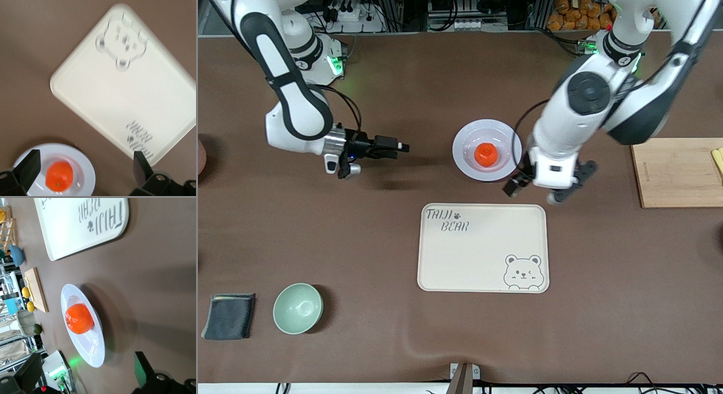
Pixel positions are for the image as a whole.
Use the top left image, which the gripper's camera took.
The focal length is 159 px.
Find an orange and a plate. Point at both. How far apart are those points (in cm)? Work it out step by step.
Orange: pixel (59, 176), depth ≈ 39.6 cm
Plate: pixel (84, 169), depth ≈ 42.3 cm
Offset across the image ≈ 6.0 cm
Depth offset = 42.3 - 39.6 = 2.7 cm
Straight-line distance = √(offset across the image² + depth offset²) = √(6.0² + 2.7²) = 6.6 cm
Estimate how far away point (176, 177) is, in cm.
48.4
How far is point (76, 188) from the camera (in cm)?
43.8
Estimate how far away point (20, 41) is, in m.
0.365
